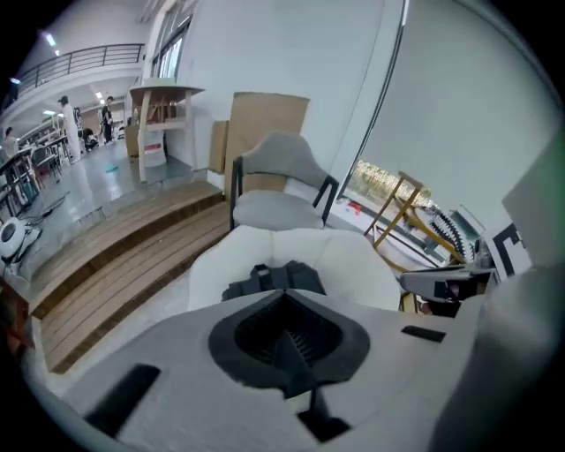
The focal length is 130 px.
How far back from the lens is pixel column 227, row 239? A rough figure will do. Answer: 53 centimetres
What is the distance between the camera and pixel column 400, row 214? A rough figure will do. Answer: 42 centimetres
How much farther than pixel column 380, row 242 is pixel column 266, row 171 from the camera? A rough figure will do. Answer: 28 centimetres
Pixel column 244, row 194 is how far from the camera? A rough figure will do. Answer: 69 centimetres
What's the range from the camera to pixel column 203, row 158? A rough figure will do. Answer: 113 centimetres
How far is pixel column 203, row 158 away from pixel column 244, row 194? A rough figure will do. Answer: 89 centimetres
How far does pixel column 331, row 167 lie from the point of view of this shot? A rough figure will do. Answer: 75 centimetres
Taking depth into account, what's the distance between pixel column 266, row 171 and pixel column 331, row 167? A rough figure will do. Answer: 40 centimetres
